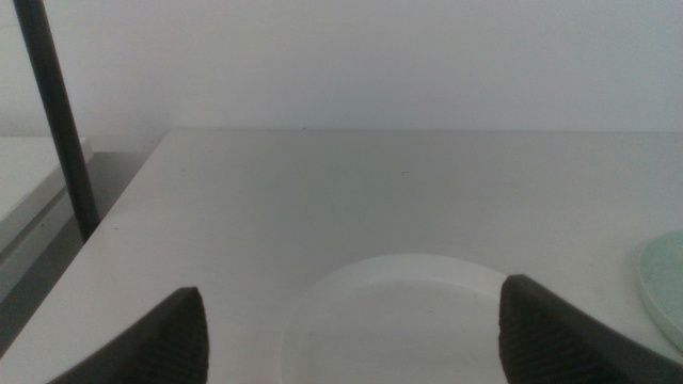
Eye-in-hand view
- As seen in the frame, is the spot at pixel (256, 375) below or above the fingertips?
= below
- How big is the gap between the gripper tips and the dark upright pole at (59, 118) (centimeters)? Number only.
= 37.2
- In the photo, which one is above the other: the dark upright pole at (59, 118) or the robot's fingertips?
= the dark upright pole at (59, 118)
